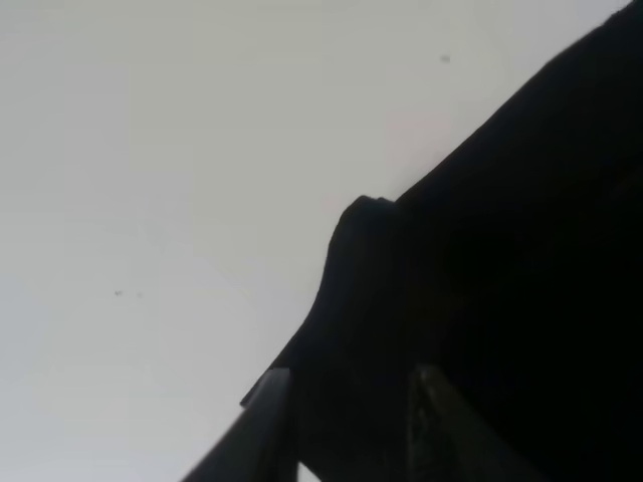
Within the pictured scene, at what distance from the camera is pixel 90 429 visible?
242 mm

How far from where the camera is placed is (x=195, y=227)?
0.838 feet

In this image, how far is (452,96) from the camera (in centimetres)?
24.4

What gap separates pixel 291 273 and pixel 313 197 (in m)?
0.032

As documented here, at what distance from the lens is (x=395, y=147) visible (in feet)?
0.801

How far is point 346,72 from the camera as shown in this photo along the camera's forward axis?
25.8 cm

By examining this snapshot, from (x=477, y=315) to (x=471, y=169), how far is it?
0.183ft

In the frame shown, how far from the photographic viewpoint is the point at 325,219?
243 mm

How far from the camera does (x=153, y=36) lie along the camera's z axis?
0.289m

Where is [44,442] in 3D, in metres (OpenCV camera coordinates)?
(-0.109, 0.081, 0.245)

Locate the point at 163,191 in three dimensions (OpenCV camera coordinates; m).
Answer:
(-0.068, -0.020, 0.264)

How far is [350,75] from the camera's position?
258mm

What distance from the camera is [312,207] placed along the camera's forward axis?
245mm

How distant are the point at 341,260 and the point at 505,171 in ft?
0.233

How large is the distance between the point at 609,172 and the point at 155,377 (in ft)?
0.619

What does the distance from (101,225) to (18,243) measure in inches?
1.61

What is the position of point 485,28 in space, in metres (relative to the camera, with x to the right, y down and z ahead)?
(0.067, -0.085, 0.249)

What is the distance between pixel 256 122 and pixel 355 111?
0.043 m
